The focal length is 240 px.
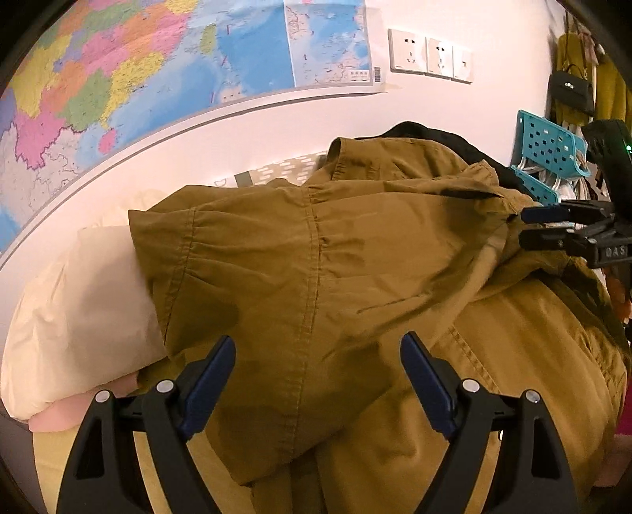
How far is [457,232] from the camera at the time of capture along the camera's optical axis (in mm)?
216

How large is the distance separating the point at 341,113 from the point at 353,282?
306 mm

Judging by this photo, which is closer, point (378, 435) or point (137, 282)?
point (378, 435)

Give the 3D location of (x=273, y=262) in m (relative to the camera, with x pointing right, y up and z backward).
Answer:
(-0.032, 0.006, -0.178)

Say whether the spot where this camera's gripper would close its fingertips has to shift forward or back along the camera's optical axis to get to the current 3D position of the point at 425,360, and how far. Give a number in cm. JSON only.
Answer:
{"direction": "back", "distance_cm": 4.6}

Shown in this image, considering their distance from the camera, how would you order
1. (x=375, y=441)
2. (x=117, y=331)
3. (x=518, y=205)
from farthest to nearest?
(x=518, y=205) → (x=117, y=331) → (x=375, y=441)

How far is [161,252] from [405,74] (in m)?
0.468

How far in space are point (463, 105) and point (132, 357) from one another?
2.360 feet

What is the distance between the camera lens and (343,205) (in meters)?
0.208

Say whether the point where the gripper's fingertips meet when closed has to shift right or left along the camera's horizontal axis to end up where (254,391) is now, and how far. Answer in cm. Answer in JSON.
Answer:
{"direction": "left", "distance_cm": 3.9}

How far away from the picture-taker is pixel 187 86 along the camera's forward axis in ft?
0.699

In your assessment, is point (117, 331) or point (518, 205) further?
point (518, 205)

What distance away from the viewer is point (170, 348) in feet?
0.499

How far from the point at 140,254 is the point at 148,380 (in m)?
0.106

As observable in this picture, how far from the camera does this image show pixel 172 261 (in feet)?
0.527

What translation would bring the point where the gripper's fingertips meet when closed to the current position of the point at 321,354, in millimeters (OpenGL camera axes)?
(3, -19, -20)

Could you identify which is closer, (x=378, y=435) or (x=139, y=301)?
(x=378, y=435)

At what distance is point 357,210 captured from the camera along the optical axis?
0.207 metres

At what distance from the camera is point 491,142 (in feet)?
1.632

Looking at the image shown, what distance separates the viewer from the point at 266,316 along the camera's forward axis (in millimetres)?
162

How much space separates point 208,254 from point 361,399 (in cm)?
14.9

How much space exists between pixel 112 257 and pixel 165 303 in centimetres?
8.9

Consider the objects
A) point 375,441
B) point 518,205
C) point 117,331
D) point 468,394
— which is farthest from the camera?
point 518,205

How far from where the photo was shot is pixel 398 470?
104mm

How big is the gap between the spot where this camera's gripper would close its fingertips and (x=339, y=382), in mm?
40

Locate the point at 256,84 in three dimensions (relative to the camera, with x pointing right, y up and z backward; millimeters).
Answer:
(-83, 257, -254)

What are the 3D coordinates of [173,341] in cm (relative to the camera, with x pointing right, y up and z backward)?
(-10.7, -5.3, -15.3)
